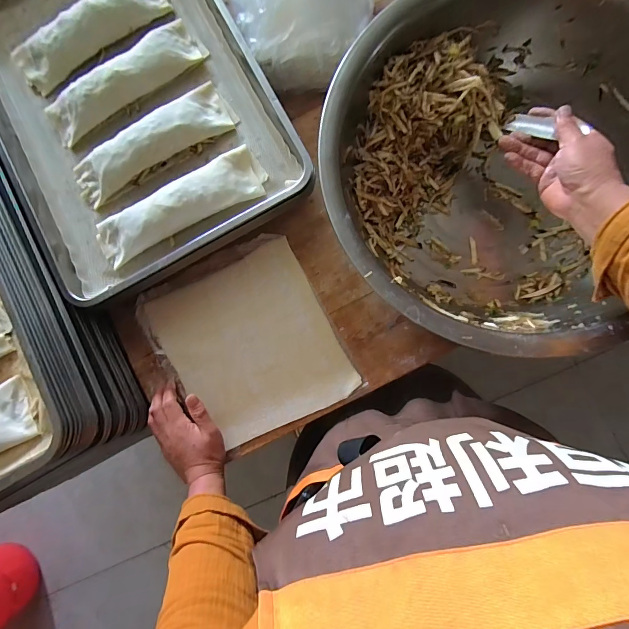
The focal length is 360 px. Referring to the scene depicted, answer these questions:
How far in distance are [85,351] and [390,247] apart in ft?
1.499

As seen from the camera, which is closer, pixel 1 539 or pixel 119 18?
pixel 119 18

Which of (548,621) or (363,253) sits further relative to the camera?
(363,253)

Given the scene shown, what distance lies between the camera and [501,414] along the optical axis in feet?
1.628

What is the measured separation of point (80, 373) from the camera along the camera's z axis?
1.530 ft

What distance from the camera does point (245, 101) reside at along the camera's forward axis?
55.9 cm

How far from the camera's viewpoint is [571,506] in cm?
19.5

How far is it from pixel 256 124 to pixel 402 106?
8.66 inches

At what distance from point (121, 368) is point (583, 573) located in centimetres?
56.9

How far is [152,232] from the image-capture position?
52.0cm

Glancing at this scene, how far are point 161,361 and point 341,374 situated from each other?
0.284 meters

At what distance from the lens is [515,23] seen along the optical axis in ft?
1.607

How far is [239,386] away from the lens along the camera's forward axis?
56.7cm

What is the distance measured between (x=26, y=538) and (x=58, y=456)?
1315mm

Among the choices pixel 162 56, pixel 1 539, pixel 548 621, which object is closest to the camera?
pixel 548 621

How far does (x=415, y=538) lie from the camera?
0.210m

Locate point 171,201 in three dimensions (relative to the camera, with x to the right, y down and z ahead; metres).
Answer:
(-0.200, -0.158, 0.504)

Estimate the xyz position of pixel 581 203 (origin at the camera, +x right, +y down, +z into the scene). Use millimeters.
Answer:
(283, -117, 383)

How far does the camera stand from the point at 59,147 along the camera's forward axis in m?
0.581

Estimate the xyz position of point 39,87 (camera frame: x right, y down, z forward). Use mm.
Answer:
(-449, -370, 588)

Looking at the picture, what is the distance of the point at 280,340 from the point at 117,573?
4.979ft

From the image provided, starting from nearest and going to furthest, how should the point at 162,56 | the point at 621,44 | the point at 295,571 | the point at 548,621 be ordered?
the point at 548,621 → the point at 295,571 → the point at 621,44 → the point at 162,56

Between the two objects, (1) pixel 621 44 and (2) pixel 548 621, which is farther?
(1) pixel 621 44
